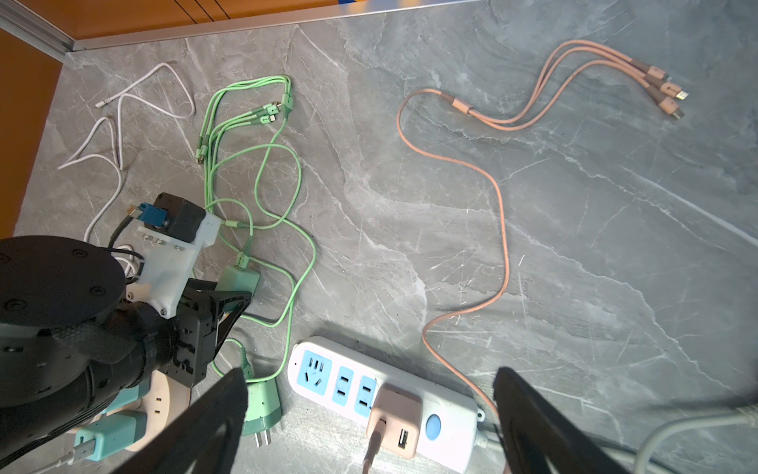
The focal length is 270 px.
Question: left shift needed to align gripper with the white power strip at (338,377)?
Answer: yes

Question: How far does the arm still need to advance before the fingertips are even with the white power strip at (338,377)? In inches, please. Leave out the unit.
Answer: 4.6

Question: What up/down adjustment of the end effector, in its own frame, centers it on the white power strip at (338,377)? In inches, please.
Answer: down by 6.2

